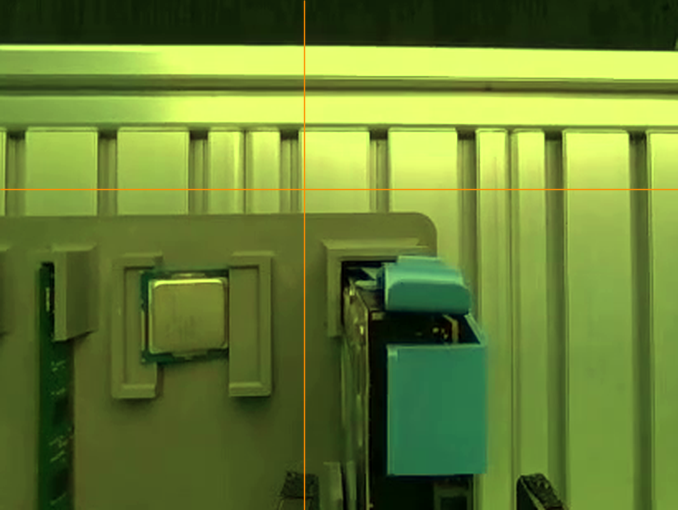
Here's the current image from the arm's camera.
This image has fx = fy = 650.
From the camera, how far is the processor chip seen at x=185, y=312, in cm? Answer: 27.1 cm
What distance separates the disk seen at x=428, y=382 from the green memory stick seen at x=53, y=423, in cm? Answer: 19.1 cm
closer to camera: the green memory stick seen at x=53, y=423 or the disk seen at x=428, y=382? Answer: The disk
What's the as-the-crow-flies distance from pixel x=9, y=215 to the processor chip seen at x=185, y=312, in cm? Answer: 8.8 cm
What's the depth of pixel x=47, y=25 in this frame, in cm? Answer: 109.6 cm
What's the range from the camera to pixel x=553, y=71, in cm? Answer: 28.5 cm
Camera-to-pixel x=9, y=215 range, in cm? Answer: 28.3 cm
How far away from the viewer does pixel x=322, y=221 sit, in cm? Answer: 28.1 cm
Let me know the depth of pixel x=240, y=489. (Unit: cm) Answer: 28.2 cm
